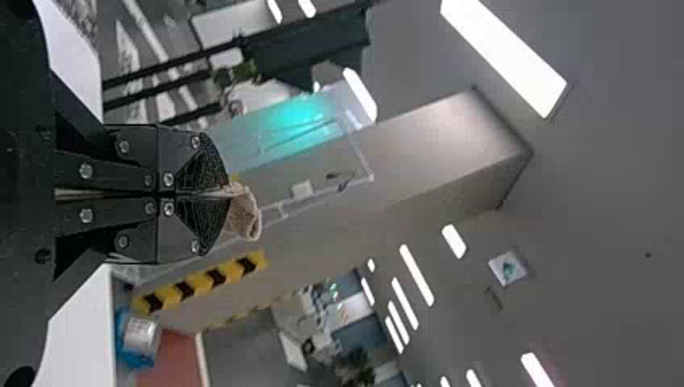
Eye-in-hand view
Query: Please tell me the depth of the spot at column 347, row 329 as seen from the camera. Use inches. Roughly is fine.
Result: 485
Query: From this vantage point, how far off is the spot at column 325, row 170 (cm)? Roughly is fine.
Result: 240
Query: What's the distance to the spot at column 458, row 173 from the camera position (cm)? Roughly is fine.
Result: 230
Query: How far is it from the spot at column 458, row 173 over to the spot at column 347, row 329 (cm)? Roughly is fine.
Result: 1122
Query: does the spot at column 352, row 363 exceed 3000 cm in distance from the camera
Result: No
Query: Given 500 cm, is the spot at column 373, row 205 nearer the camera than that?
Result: Yes
